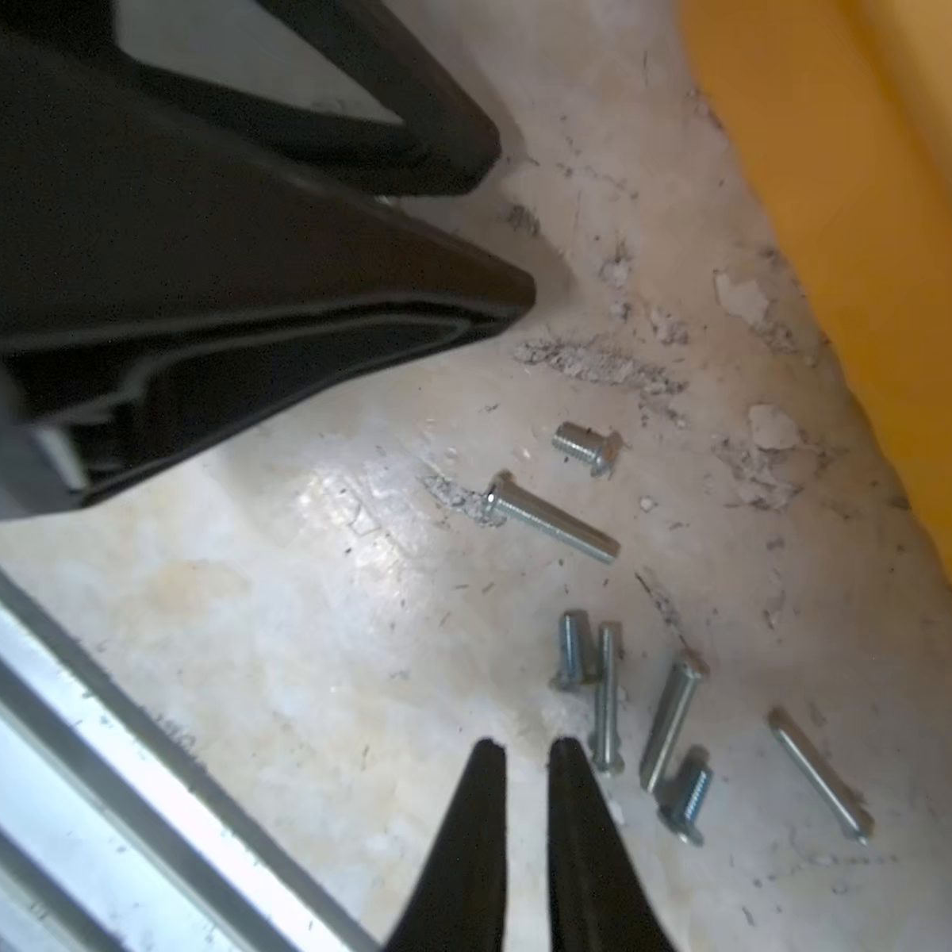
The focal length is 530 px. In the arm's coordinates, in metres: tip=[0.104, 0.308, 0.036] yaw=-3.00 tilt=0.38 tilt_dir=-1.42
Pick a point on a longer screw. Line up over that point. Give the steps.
Longer screw: pixel (691, 672)
Spot straight below the gripper: (499, 684)
Error right in the picture ≈ 0.044 m
Error up in the picture ≈ 0.005 m
Picture right, in the arm's axes = (cos(yaw), sin(yaw)) = (cos(-3.00), sin(-3.00)) = (-0.990, -0.141)
Picture up, in the arm's axes = (-sin(yaw), cos(yaw)) = (0.141, -0.990)
Move = error right × picture right + error up × picture up = 0.044 × (-0.990, -0.141) + 0.005 × (0.141, -0.990) = (-0.043, -0.011) m
New position = tip + move = (0.104, 0.308) + (-0.043, -0.011) = (0.061, 0.297) m
Length of the move = √((-0.043)² + (-0.011)²) = 0.044 m
Lined up before the move (within 0.02 m)? 0.044 ≥ 0.02, so no
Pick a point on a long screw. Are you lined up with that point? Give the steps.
Long screw: pixel (808, 758)
Spot straight below the gripper: (499, 684)
Error right in the picture ≈ 0.074 m
Error up in the picture ≈ -0.017 m
Picture right, in the arm's axes = (cos(yaw), sin(yaw)) = (cos(-3.00), sin(-3.00)) = (-0.990, -0.141)
Picture up, in the arm's axes = (-sin(yaw), cos(yaw)) = (0.141, -0.990)
Move = error right × picture right + error up × picture up = 0.074 × (-0.990, -0.141) + (-0.017) × (0.141, -0.990) = (-0.076, 0.006) m
New position = tip + move = (0.104, 0.308) + (-0.076, 0.006) = (0.028, 0.314) m
Length of the move = √((-0.076)² + 0.006²) = 0.076 m
Lined up (within 0.02 m)? 0.076 ≥ 0.02, so no
